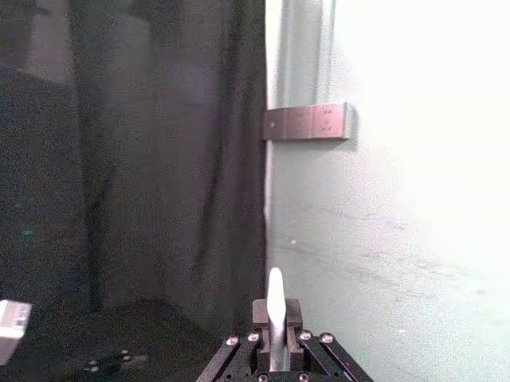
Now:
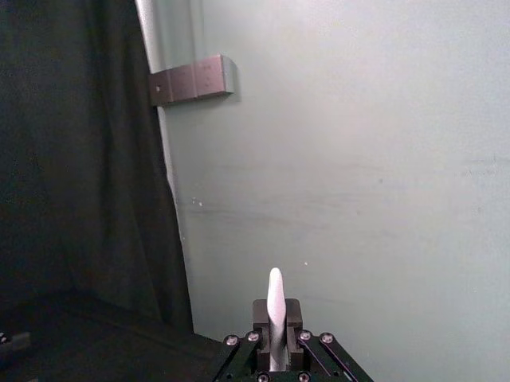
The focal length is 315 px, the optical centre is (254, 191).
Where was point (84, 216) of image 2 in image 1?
[185, 234]
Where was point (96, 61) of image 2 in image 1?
[221, 95]
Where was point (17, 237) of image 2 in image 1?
[129, 244]
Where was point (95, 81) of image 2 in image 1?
[217, 112]
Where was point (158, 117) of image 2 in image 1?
[266, 151]
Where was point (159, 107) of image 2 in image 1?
[269, 141]
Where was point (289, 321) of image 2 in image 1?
on the gripper
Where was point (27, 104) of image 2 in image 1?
[160, 128]
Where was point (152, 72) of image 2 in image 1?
[269, 108]
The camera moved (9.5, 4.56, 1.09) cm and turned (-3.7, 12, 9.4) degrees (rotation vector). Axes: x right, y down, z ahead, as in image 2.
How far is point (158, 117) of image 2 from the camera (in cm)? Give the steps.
Match in image 1: (266, 151)
Lens distortion: small
Corrected for the turn = (266, 151) rotated by (3.7, -12, -9.4) degrees = (191, 133)
Disparity in x = 191 - 158 = 33 px
Pixels from centre = 191 - 254 = -63 px
Depth = (focal length × move right - pixels from centre × move ahead) / disparity = (315 × 9.5 - (-63) × 1.09) / 33 = (2992.5 - (-68.67)) / 33 = 3061.17 / 33 = 92.8 cm
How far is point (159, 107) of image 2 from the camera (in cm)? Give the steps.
Match in image 1: (269, 141)
Lens distortion: small
Corrected for the turn = (269, 141) rotated by (3.7, -12, -9.4) degrees = (192, 123)
Disparity in x = 192 - 159 = 33 px
Pixels from centre = 192 - 254 = -62 px
Depth = (focal length × move right - pixels from centre × move ahead) / disparity = (315 × 9.5 - (-62) × 1.09) / 33 = (2992.5 - (-67.58)) / 33 = 3060.08 / 33 = 92.7 cm
